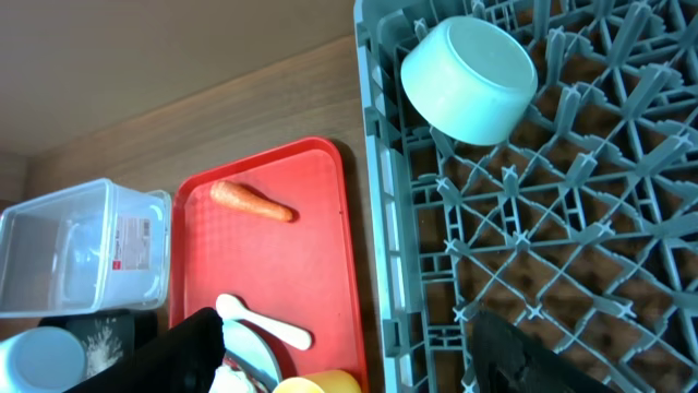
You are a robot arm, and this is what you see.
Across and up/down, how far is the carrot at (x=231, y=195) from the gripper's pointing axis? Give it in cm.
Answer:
Left by 15.4 cm, down by 12.5 cm.
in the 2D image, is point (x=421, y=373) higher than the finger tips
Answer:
No.
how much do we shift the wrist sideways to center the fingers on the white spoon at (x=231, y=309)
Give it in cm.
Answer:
Left by 15.3 cm.
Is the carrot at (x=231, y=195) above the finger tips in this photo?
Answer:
Yes.
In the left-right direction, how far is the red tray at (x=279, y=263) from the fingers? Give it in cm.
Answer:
Left by 8.7 cm.
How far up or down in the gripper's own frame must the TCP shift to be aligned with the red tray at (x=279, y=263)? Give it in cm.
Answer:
Down by 19.8 cm.
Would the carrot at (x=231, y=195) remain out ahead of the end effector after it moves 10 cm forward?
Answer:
Yes.
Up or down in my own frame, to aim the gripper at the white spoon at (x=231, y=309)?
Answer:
Down.
